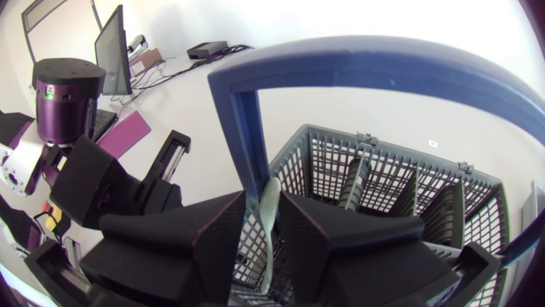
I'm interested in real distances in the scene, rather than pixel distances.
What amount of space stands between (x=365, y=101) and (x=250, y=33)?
62.0 centimetres

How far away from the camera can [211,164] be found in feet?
1.075

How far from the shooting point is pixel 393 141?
10.89 inches

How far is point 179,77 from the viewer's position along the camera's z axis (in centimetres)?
75.4

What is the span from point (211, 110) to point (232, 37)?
592 mm

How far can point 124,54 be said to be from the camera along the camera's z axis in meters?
0.541

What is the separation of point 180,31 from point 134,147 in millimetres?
1115

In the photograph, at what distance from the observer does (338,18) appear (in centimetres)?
47.3

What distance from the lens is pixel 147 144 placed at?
1.379ft

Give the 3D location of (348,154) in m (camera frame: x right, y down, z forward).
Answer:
(0.075, 0.010, 0.162)

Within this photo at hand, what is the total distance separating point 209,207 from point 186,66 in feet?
3.116

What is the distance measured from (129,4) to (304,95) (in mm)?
2523

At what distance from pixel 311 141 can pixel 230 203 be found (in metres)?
0.117

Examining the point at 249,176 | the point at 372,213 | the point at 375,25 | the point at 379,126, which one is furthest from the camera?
the point at 375,25

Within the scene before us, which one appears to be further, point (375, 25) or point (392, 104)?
point (375, 25)

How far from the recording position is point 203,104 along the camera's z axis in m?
0.496

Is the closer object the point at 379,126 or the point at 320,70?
the point at 320,70

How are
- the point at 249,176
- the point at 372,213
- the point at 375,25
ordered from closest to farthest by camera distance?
the point at 249,176 < the point at 372,213 < the point at 375,25

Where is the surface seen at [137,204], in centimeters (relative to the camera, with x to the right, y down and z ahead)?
(-8.7, 4.1, 10.8)

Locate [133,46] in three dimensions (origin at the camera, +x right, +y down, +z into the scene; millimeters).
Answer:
(-749, -554, 814)

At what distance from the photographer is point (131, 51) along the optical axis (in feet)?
2.667

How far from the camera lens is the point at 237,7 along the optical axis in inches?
27.37

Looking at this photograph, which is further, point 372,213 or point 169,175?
point 372,213
